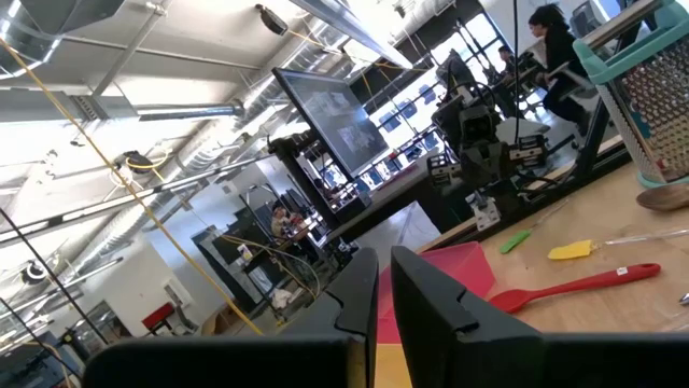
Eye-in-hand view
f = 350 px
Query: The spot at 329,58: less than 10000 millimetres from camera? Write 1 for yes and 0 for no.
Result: 1
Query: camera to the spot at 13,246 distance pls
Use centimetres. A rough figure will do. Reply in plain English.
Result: Seen from the camera, the spot at 13,246 lies at a depth of 406 centimetres.
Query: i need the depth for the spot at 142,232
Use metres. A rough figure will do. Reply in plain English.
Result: The range from the camera to the spot at 142,232 is 5.28 metres.
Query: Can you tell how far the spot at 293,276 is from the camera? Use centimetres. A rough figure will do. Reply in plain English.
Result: The estimated depth of the spot at 293,276 from the camera is 515 centimetres.
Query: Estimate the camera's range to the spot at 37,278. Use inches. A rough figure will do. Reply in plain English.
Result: The z-distance from the camera to the spot at 37,278 is 175 inches.
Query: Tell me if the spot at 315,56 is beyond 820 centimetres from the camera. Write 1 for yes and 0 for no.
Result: 0
